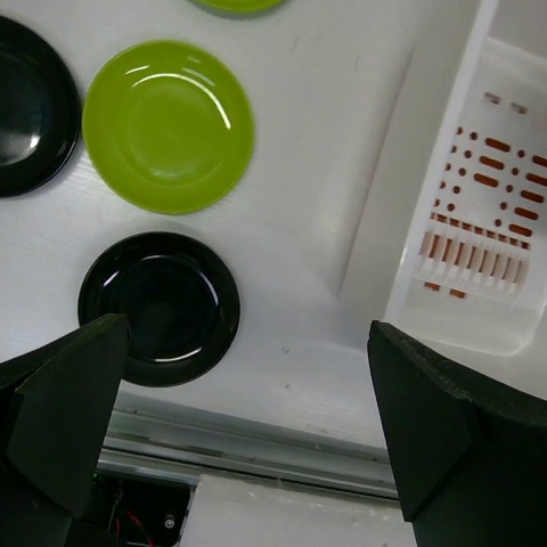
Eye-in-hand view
Question: Pushed sideways the long way to the frame's border, which border does the lime green plate at pixel 168,116 hit, right or left?
Answer: Right.

Question: If the left half of the photo were blacked out, could you still see the glossy black plate at pixel 161,278?
Answer: No.

